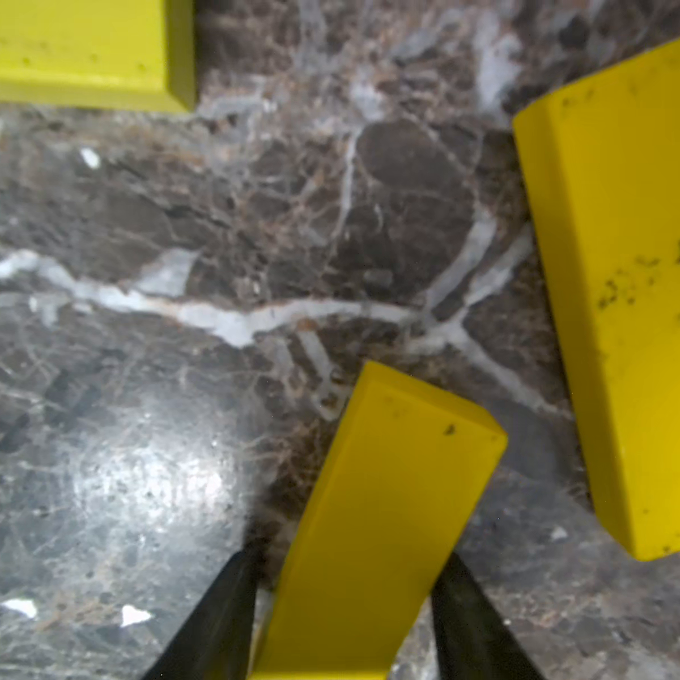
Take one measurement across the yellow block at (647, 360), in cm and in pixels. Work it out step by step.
Actual size: about 9.0 cm
Endpoints: (621, 63), (664, 554)
Size in pixels = sqrt((664 - 621)^2 + (554 - 63)^2) = 493 px
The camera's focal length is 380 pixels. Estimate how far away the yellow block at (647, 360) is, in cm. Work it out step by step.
Depth = focal length * actual size / size in pixels = 380 * 9.0 / 493 = 6.9 cm
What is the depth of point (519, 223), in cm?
8.0
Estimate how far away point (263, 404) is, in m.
0.087
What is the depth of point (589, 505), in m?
0.095
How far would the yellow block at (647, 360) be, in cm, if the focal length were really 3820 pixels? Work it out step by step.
Depth = focal length * actual size / size in pixels = 3820 * 9.0 / 493 = 69.7 cm
